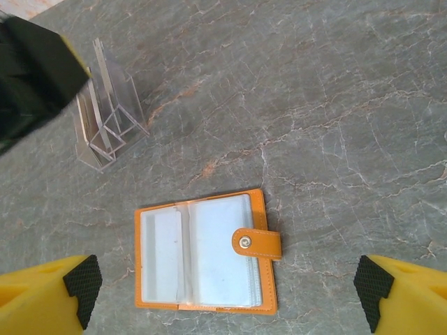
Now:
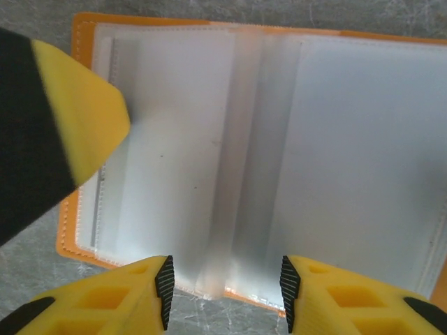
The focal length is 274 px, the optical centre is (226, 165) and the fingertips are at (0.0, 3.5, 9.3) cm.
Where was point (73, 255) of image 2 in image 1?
[142, 306]
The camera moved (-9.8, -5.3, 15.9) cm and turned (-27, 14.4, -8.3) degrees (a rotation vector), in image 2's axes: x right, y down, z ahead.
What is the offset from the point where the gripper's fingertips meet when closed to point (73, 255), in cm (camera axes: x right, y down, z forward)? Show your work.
Match in image 1: (142, 306)
Lens distortion: small
Without the rotation = (142, 306) rotated by (27, -14.4, 8.3) degrees = (61, 155)
Disparity in y = 155 - 255 = -100 px
Pixels from centre = 155 - 165 = -10 px
Depth = (focal length · move down - pixels from centre · move ahead) / disparity = (274 · (-5.3) - (-10) · 15.9) / (-100) = (-1452.2 - (-159)) / (-100) = -1293.2 / (-100) = 12.9 cm
Right of the camera = (x - centre x) · depth / focal length = (73 - 226) · 12.9 / 274 = -7.2 cm
Down from the camera = (y - centre y) · depth / focal length = (255 - 165) · 12.9 / 274 = 4.2 cm
From the fingertips = (right, down, depth) - fingertips = (-7.2, 4.2, 12.9) - (0.0, 3.5, 9.3) = (-7.2, 0.7, 3.6) cm
Between the fingers? no
